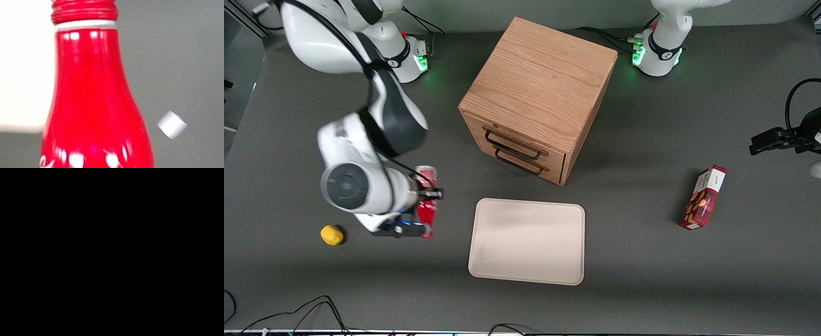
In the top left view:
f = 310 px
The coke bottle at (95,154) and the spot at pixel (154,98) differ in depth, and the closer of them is the coke bottle at (95,154).
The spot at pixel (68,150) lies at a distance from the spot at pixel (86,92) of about 2 cm.
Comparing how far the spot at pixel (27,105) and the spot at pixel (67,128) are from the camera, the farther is the spot at pixel (27,105).
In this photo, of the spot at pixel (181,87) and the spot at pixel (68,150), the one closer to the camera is the spot at pixel (68,150).
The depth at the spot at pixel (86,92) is 12 cm.
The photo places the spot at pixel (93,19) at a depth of 12 cm.
